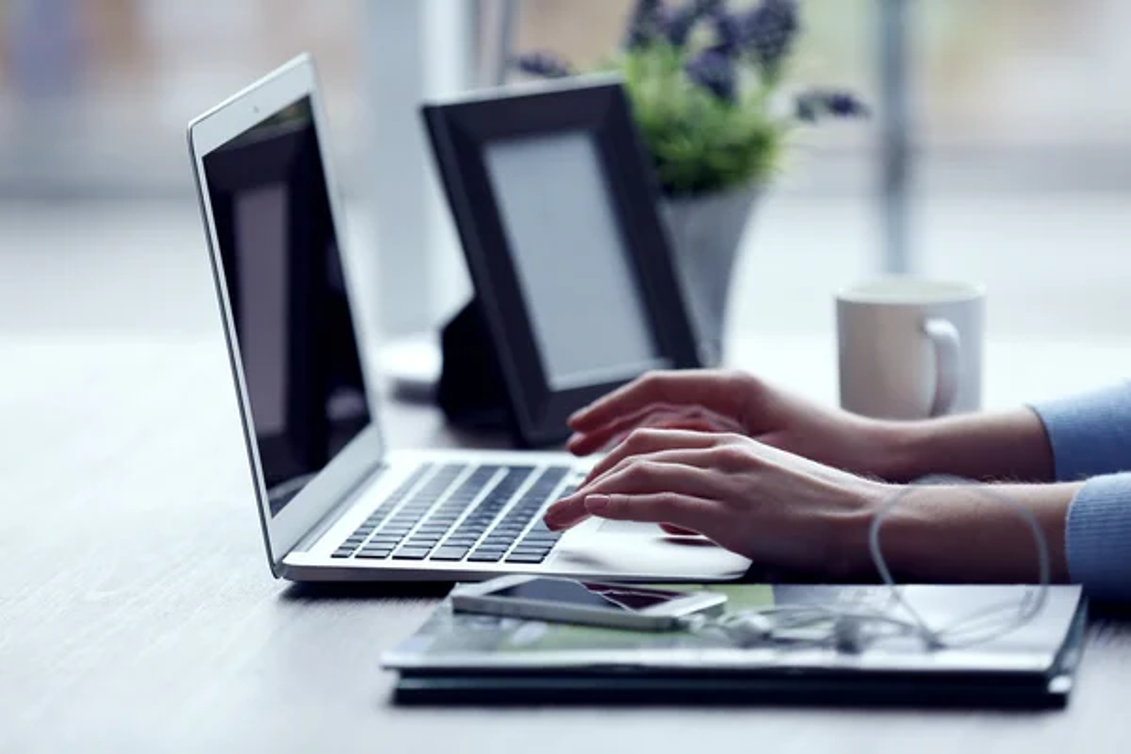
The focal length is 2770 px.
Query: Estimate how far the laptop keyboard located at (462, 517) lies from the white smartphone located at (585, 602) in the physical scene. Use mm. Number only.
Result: 188
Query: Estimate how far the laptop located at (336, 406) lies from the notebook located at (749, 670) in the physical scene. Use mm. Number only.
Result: 406
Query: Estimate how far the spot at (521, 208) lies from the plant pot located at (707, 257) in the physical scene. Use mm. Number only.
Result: 176
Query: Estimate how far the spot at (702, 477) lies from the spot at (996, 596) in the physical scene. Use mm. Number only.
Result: 154
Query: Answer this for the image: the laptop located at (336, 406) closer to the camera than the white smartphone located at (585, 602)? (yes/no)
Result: No
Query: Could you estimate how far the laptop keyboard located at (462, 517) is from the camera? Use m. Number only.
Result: 1.403
